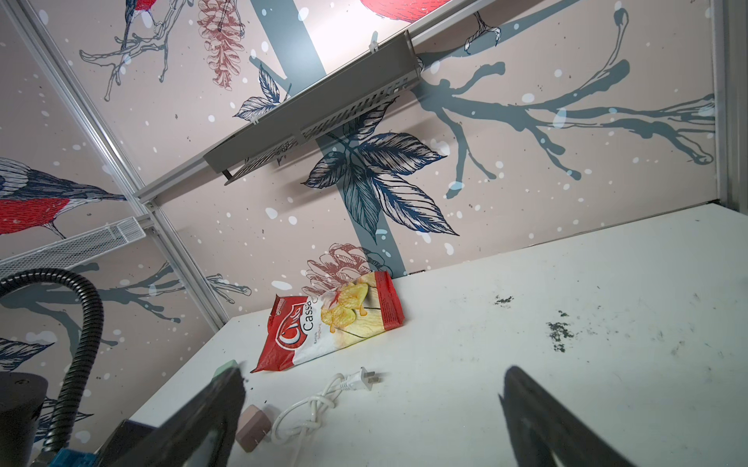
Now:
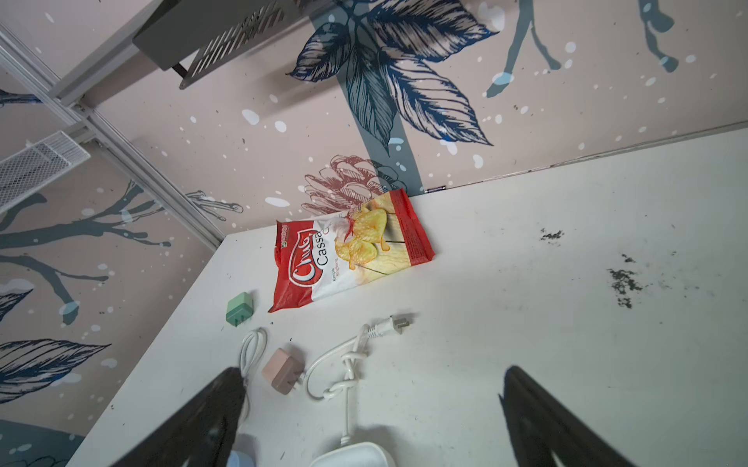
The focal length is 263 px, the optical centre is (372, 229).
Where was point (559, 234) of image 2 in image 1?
[509, 299]
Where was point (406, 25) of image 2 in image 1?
[384, 152]
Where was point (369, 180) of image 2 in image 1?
[360, 265]
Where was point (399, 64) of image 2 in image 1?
[380, 176]
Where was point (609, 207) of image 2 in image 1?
[550, 276]
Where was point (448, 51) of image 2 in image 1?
[414, 168]
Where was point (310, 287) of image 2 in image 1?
[293, 351]
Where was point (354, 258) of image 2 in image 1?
[335, 322]
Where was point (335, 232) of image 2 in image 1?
[322, 301]
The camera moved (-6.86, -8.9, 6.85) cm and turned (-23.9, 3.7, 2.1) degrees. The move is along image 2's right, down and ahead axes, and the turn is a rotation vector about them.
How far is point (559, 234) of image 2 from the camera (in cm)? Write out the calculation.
In image 1: (509, 299)
Lens distortion: small
Without the rotation = (509, 299) rotated by (23.9, -3.7, -2.1) degrees = (486, 182)
Shift in x = 486 − 559 = -73 px
Pixels from centre = 486 − 372 = 114 px
Depth = (focal length × move right − pixels from centre × move ahead) ÷ shift = (263 × (-6.86) − 114 × 6.85) ÷ (-73) = (-1804.18 − 780.9) ÷ (-73) = -2585.08 ÷ (-73) = 35.4 cm
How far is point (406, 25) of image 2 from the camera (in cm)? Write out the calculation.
In image 1: (384, 152)
Lens distortion: small, but non-square pixels can throw off triangulation
Estimated depth ≈ 38.5 cm
